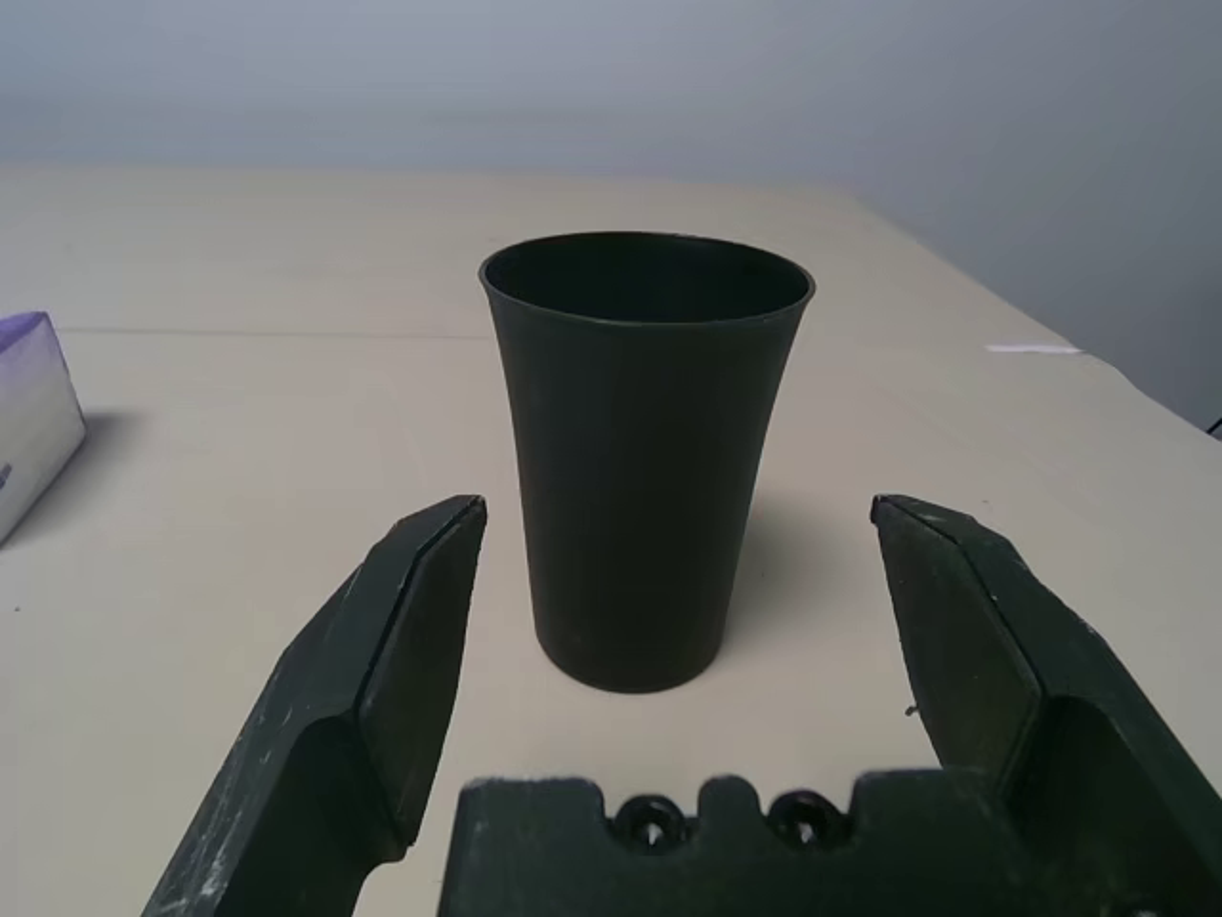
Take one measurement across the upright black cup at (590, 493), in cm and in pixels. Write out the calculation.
Physical span ≈ 13.4 cm
Opposite edges: (548, 655), (659, 234)
Span in the image = √((659 - 548)² + (655 - 234)²) = 435 px
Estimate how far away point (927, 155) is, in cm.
111.2
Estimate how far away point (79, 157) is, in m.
1.023
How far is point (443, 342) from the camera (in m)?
0.467
